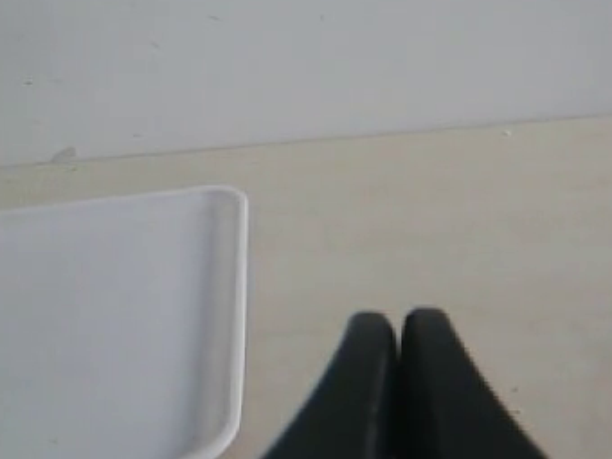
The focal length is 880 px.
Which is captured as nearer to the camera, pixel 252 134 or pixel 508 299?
pixel 508 299

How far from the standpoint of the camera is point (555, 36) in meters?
0.642

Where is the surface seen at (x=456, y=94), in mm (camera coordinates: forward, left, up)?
(671, -115, 104)

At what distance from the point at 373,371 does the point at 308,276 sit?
1.413 ft

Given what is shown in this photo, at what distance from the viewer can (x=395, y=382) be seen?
9.7 centimetres

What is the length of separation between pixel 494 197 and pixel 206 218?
192 mm

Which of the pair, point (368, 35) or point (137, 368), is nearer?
point (137, 368)

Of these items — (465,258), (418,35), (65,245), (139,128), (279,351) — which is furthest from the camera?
(139,128)

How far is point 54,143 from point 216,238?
198 mm

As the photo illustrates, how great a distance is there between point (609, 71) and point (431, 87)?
13.8 centimetres

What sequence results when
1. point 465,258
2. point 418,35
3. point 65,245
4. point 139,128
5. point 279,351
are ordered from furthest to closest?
point 139,128, point 418,35, point 65,245, point 465,258, point 279,351

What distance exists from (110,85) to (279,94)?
12.5 centimetres

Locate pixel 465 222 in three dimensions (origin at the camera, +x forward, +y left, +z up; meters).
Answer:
(0.561, -0.101, 0.004)

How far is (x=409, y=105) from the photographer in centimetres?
67.8

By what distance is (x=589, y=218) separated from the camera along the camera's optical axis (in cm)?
54.6

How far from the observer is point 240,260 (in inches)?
21.06

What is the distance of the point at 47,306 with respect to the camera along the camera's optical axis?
0.535 metres

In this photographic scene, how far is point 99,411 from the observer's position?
45.2cm

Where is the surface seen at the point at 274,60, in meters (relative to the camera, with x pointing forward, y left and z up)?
(0.661, 0.024, 0.126)

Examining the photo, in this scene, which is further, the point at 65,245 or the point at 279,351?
the point at 65,245

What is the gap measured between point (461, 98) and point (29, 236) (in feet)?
1.058

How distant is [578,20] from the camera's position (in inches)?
24.94

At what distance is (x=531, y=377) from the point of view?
16.92 inches
